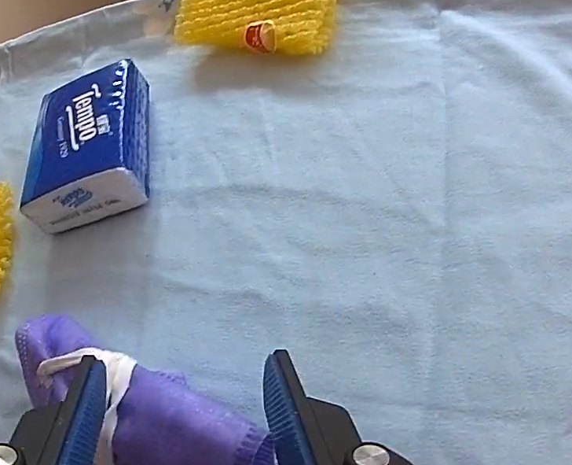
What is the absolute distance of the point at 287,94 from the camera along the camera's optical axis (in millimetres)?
203

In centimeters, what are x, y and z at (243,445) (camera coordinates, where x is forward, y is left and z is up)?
(10.8, 0.9, -5.1)

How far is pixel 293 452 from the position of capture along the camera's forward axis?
8.8 centimetres

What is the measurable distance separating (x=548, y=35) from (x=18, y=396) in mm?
265

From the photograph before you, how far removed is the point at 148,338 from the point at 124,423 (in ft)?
0.145

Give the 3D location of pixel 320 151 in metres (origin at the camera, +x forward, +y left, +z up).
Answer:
(0.183, -0.013, 0.030)

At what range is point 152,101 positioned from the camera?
8.98 inches

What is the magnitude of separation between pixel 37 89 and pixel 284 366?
260 millimetres

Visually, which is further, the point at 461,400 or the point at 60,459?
the point at 461,400

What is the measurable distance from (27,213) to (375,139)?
0.471 feet

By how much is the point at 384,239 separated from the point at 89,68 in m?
0.207

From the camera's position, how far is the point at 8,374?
167mm

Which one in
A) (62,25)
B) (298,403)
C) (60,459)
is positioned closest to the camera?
(60,459)

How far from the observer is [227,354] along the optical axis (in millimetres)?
150

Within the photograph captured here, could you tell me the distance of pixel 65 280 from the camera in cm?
18.5

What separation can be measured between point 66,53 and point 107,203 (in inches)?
6.06

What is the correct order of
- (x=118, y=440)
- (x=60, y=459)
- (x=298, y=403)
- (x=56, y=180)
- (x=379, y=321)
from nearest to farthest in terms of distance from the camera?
(x=60, y=459)
(x=298, y=403)
(x=118, y=440)
(x=379, y=321)
(x=56, y=180)

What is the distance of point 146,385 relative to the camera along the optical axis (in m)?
0.123

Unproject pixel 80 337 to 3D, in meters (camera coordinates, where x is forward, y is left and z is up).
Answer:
(0.146, 0.066, -0.035)

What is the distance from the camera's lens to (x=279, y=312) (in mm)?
153

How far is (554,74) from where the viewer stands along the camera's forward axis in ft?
0.547

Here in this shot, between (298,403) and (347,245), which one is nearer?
(298,403)

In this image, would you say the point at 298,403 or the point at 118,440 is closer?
the point at 298,403
